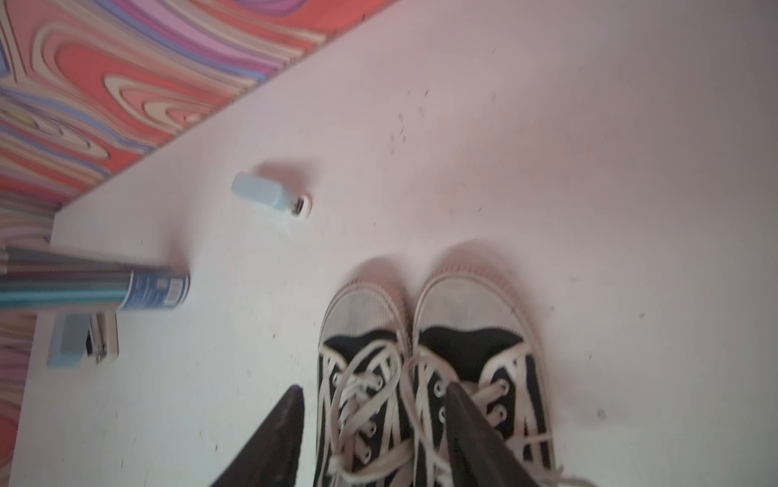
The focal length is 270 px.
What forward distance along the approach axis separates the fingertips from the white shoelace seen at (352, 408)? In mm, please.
80 millimeters
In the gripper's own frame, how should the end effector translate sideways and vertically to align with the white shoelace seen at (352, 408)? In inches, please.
Left by 0.9 inches, then down by 4.9 inches
